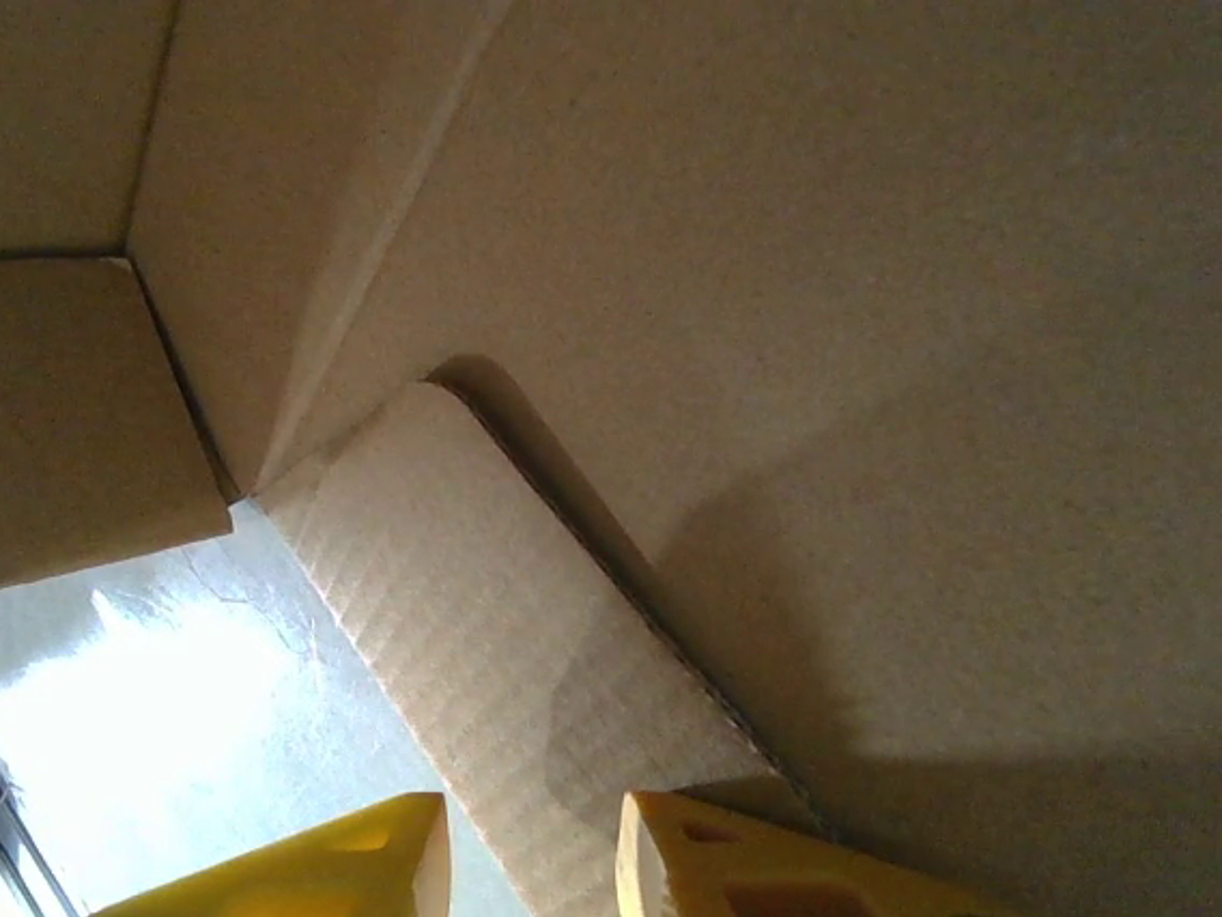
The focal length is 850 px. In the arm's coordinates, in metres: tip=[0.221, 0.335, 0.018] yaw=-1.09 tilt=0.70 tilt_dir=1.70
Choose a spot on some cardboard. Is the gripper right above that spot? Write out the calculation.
Cardboard: pixel (24, 446)
Spot straight below the gripper: (578, 806)
Gap right in the image: about -0.076 m
Gap up in the image: about 0.040 m
Image right, in the arm's axes = (cos(yaw), sin(yaw)) = (cos(-1.09), sin(-1.09)) = (0.462, -0.887)
Image up, in the arm's axes = (-sin(yaw), cos(yaw)) = (0.887, 0.462)
Move = gap right * image right + gap up * image up = -0.076 * (0.462, -0.887) + 0.040 * (0.887, 0.462) = (0.000, 0.086) m
Target = tip + move = (0.221, 0.335) + (0.000, 0.086) = (0.221, 0.421) m
Length of the move = sqrt(0.000^2 + 0.086^2) = 0.086 m
Lined up (within 0.02 m)? 0.086 >= 0.02, so no
